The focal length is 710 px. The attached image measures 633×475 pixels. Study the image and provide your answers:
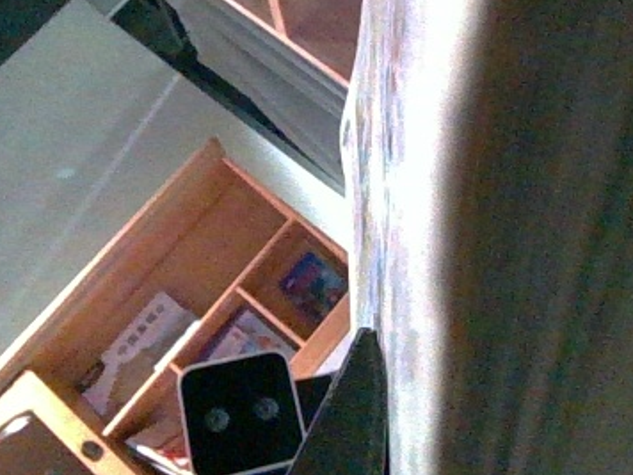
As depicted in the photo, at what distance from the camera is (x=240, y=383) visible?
0.852ft

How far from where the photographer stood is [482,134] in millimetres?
90

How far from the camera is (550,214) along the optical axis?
0.09 m

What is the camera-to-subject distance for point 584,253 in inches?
3.51

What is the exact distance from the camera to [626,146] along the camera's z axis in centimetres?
8.4

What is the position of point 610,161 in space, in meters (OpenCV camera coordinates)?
(0.036, -0.009, 0.085)

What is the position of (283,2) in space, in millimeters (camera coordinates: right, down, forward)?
(-34, -245, 728)

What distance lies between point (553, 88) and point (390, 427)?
0.147 ft

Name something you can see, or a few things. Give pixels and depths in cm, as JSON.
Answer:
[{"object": "blurred slab", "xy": [616, 169], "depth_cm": 8.5}]

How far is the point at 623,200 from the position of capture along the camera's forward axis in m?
0.09

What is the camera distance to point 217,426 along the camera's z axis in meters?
0.25

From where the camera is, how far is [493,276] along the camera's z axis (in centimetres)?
9.3
